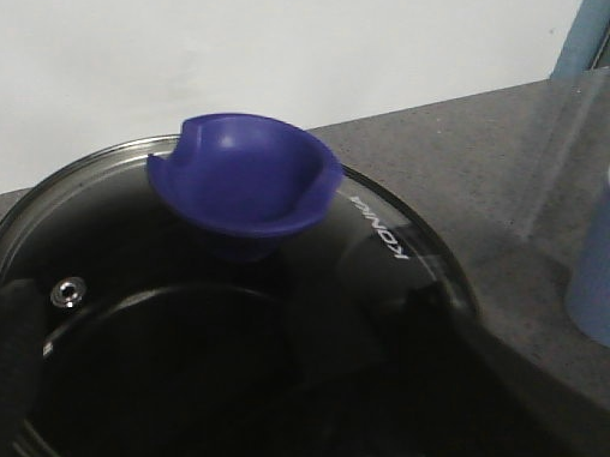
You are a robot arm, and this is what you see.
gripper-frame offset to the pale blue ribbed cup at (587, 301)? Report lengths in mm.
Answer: right by 241, down by 155, forward by 235
